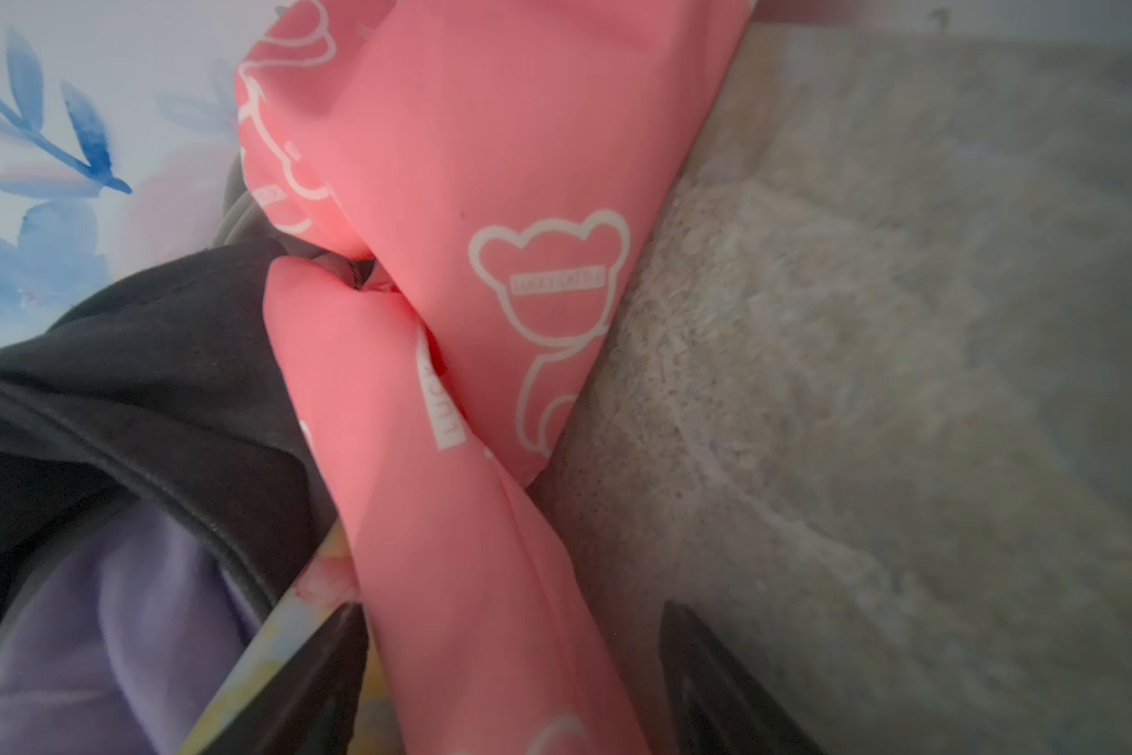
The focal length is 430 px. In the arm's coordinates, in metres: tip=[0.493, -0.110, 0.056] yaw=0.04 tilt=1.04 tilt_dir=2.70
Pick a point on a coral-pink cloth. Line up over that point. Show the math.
Coral-pink cloth: pixel (465, 136)
Where the gripper would land: (508, 627)
Offset right in the image: about -0.001 m
Offset up in the image: about 0.096 m
Image right, in the arm's axes = (cos(yaw), sin(yaw)) = (cos(0.04), sin(0.04)) = (0.999, 0.040)
Image up, in the arm's axes = (-sin(yaw), cos(yaw)) = (-0.040, 0.999)
Move = offset right * image right + offset up * image up = -0.001 * (0.999, 0.040) + 0.096 * (-0.040, 0.999) = (-0.005, 0.096) m
Goal = tip + move = (0.493, -0.110) + (-0.005, 0.096) = (0.488, -0.014) m
Distance to move = sqrt((-0.005)^2 + 0.096^2) = 0.096 m
Lined up before moving (within 0.02 m)? 0.096 >= 0.02, so no
